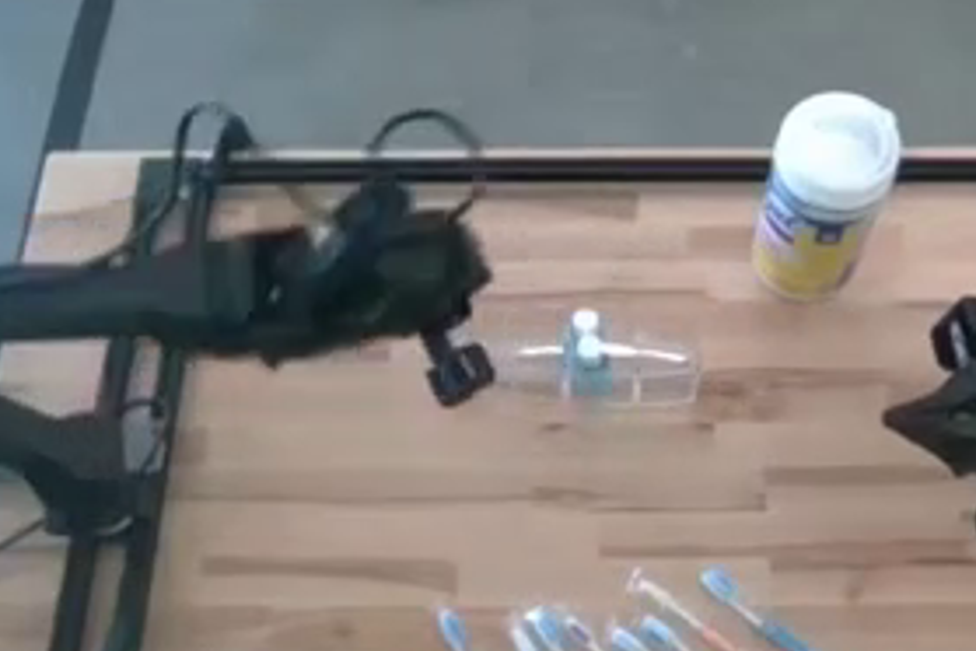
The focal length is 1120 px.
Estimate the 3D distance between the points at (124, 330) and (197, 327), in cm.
5.0
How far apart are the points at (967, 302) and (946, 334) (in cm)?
5.6
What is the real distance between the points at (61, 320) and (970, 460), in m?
0.63
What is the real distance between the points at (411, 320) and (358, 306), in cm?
9.9
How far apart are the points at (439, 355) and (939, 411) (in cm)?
37.8
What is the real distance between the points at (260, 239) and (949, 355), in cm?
53.7
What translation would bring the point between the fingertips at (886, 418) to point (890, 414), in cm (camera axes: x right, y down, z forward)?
0.2, -0.3, -0.1
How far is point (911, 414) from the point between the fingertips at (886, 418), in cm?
2.0
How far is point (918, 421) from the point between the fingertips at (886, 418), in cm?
2.2
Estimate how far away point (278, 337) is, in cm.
73.6
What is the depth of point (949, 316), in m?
0.87
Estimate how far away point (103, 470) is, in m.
0.91
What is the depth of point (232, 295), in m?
0.72
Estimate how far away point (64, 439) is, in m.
0.90
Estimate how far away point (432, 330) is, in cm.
85.5
